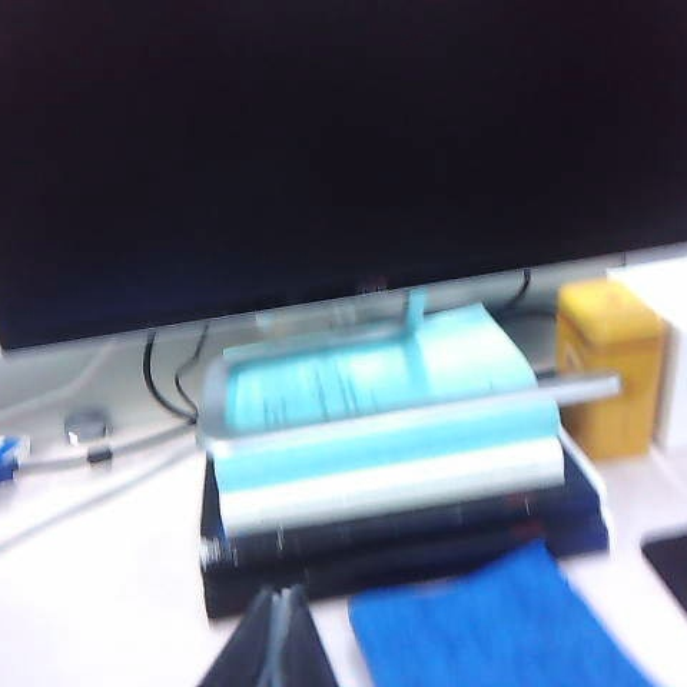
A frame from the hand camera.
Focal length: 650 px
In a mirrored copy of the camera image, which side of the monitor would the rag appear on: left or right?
Left
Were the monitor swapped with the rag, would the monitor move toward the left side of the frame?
No
